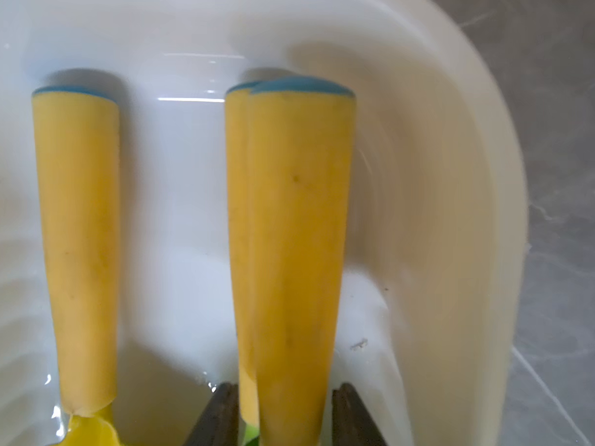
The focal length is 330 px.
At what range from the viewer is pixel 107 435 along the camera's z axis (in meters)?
0.12

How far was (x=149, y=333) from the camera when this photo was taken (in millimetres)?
138

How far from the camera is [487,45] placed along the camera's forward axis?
4.74 inches

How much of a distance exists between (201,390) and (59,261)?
76mm

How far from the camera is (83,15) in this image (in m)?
0.07

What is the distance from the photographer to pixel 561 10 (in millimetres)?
118

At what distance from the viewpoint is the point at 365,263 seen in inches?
5.11

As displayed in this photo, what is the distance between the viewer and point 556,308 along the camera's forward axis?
0.14 m

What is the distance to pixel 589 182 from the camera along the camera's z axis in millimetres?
128

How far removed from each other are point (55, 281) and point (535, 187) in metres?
0.17

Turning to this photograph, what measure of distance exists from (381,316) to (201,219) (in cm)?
7.9

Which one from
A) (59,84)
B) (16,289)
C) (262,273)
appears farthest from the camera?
(16,289)

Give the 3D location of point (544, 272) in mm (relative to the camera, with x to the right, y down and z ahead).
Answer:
(94, 18, 133)

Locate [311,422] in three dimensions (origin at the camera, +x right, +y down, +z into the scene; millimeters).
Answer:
(3, 43, 79)

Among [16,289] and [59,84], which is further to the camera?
[16,289]

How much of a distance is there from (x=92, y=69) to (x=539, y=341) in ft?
0.61

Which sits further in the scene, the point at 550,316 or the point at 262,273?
the point at 550,316
